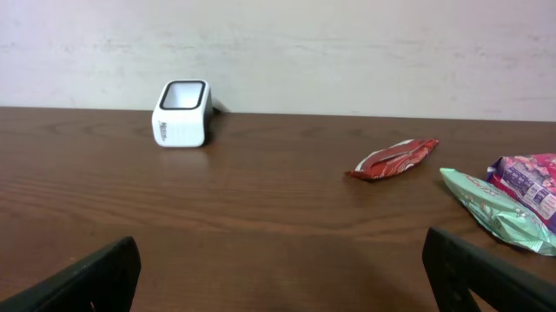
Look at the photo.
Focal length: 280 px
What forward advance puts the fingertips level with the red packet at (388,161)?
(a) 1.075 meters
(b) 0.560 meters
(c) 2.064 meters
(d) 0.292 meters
(d)
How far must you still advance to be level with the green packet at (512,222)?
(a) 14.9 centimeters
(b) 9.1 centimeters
(a)
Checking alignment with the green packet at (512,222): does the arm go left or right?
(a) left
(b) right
(b)
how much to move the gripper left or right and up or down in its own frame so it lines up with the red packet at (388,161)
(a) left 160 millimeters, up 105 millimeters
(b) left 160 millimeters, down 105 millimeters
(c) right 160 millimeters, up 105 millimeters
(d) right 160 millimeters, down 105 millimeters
(d)
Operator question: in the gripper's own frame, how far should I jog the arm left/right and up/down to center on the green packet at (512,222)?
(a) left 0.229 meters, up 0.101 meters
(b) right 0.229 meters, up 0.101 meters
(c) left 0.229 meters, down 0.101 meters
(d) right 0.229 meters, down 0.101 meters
(d)
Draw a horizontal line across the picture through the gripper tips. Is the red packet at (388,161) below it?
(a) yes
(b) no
(b)
